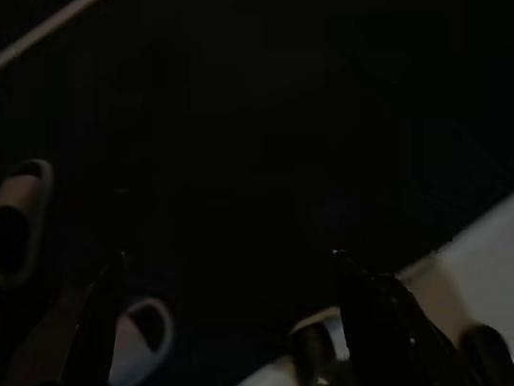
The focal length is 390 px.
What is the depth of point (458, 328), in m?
0.645
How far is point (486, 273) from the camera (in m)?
0.659
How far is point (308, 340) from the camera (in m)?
0.659
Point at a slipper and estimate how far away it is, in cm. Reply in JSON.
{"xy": [25, 192], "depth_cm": 80.5}
